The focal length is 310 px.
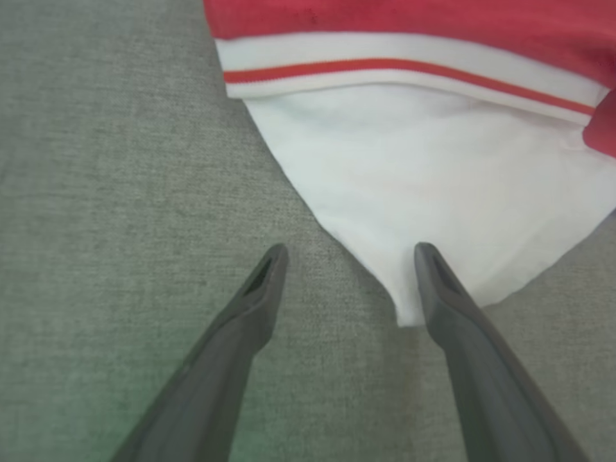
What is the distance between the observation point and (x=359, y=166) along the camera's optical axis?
117 millimetres

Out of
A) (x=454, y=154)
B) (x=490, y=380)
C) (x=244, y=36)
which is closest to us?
(x=490, y=380)

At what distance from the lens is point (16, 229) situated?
101 mm

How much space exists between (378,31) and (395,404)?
0.420 feet

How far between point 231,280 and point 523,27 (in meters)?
0.133

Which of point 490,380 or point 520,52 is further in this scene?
point 520,52

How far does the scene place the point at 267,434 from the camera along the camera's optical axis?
91 millimetres

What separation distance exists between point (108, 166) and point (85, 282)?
39 mm

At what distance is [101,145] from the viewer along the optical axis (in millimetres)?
115

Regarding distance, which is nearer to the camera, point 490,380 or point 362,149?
point 490,380

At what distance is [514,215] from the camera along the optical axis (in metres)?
0.115

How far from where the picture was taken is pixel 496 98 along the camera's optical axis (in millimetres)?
116

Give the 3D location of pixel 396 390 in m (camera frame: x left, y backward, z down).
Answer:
(-0.030, -0.100, 0.054)

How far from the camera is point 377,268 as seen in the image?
10.6 cm

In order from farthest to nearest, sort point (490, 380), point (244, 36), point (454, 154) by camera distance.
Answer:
1. point (454, 154)
2. point (244, 36)
3. point (490, 380)

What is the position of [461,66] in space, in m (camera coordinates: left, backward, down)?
(-0.057, -0.111, -0.062)

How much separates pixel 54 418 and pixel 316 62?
0.132m

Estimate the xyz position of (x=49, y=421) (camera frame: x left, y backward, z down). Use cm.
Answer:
(7.0, -8.6, 5.1)

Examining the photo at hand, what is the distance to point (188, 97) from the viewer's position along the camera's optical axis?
127 millimetres

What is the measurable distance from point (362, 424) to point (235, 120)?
0.389 feet

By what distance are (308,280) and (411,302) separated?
1.43 inches

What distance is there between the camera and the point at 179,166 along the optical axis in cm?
11.6

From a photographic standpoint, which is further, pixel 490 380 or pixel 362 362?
pixel 362 362
